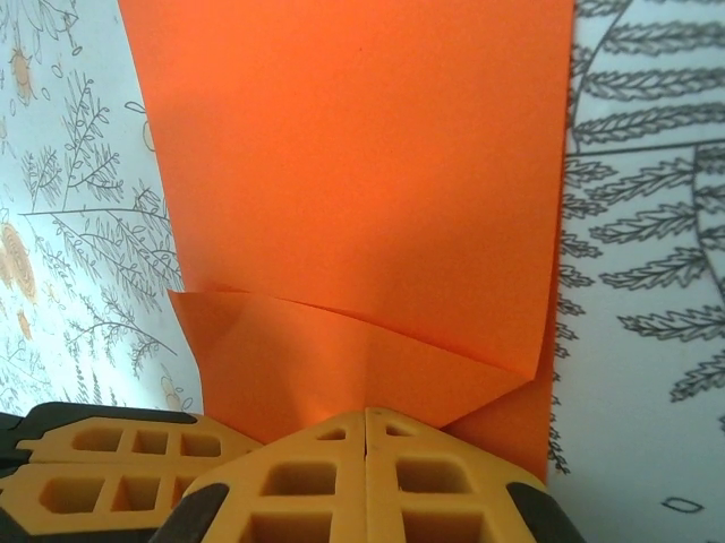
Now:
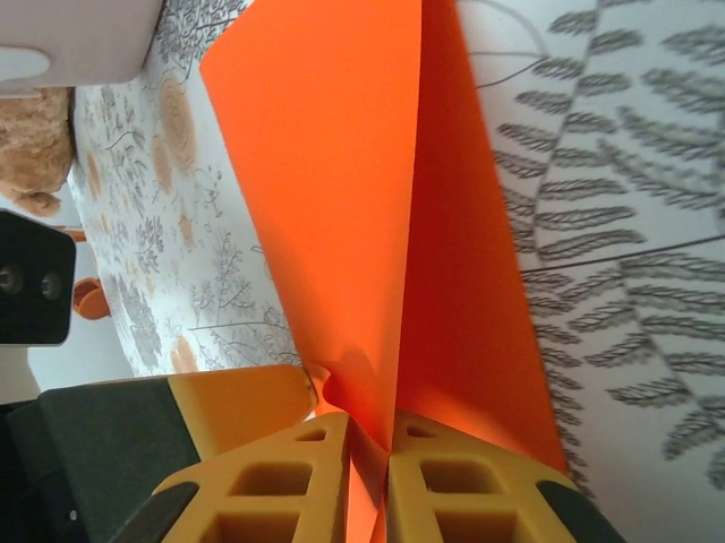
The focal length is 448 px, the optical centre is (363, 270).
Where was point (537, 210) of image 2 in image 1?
[592, 68]
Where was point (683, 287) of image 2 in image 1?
out of view
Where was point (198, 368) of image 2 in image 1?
[32, 265]
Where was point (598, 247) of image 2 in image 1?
[672, 127]
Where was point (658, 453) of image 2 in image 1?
[666, 393]
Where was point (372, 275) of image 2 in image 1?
[309, 150]
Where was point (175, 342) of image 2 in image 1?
[0, 230]
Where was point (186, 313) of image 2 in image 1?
[16, 193]
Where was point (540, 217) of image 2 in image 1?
[594, 79]
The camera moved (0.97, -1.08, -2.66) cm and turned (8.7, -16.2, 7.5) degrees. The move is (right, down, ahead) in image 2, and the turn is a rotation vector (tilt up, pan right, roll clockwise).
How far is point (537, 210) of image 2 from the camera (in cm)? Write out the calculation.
Match in image 1: (592, 68)
Lens distortion: small
With the camera's turn undone = (592, 68) rotated by (-8.7, 16.2, -7.5) degrees = (729, 74)
Shift in x = 729 - 537 = 192 px
Pixels from centre = 729 - 363 = 366 px
Depth = (focal length * move right - pixels from centre * move ahead) / shift = (448 * 0.97 - 366 * (-2.66)) / 192 = (434.56 - (-973.56)) / 192 = 1408.12 / 192 = 7.3 cm
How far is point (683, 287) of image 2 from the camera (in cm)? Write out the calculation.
Match in image 1: out of view, so can't triangulate
Estimated depth: about 5.9 cm
